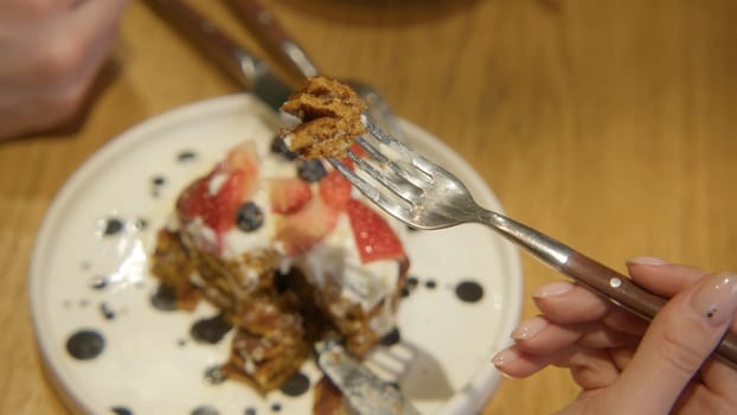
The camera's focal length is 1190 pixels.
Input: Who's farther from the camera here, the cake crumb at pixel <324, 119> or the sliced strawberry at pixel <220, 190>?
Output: Farther: the sliced strawberry
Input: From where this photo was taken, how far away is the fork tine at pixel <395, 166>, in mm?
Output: Roughly 410 mm from the viewpoint.
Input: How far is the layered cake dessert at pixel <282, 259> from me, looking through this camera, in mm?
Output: About 456 mm from the camera.
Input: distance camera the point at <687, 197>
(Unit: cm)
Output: About 54.2 cm from the camera.
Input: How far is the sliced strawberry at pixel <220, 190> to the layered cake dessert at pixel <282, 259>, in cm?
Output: Best guess: 3.8 cm.
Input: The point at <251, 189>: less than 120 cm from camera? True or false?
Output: True
